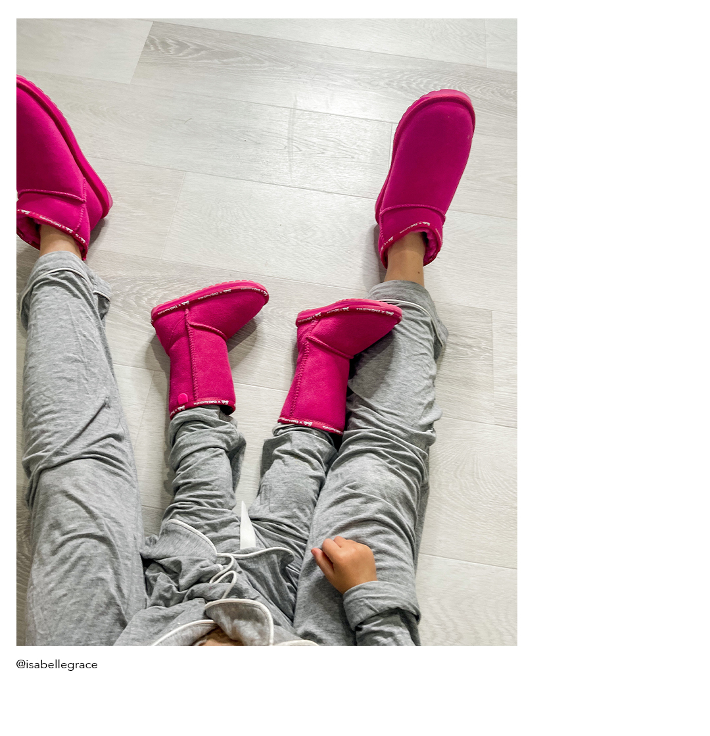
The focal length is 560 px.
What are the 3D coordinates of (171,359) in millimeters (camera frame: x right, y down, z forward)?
(-273, -13, 829)

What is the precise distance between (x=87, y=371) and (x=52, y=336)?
70 mm

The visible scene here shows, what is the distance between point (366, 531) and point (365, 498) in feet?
0.13

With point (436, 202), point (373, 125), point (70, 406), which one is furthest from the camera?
point (373, 125)

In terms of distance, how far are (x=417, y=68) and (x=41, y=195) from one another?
2.43ft

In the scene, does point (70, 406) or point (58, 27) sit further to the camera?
point (58, 27)

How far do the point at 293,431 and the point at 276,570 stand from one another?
189 mm

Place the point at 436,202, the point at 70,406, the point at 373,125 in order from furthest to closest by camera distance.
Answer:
the point at 373,125, the point at 436,202, the point at 70,406

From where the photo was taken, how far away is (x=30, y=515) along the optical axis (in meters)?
0.75

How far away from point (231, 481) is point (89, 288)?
36 cm

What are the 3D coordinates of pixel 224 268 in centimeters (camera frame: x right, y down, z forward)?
(-22, -17, 95)

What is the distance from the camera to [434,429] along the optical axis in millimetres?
853

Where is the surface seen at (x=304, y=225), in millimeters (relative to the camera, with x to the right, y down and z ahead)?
(-88, -250, 982)

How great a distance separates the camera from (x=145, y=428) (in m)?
0.84

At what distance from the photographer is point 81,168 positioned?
91 centimetres

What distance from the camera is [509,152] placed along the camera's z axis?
1.07 m

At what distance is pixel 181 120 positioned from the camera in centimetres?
105

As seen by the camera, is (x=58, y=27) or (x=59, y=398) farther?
(x=58, y=27)

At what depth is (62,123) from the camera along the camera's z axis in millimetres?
882

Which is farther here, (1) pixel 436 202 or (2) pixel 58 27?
(2) pixel 58 27

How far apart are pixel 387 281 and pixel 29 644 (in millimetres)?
655

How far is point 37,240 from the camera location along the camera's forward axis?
0.88 meters

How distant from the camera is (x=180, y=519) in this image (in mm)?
701
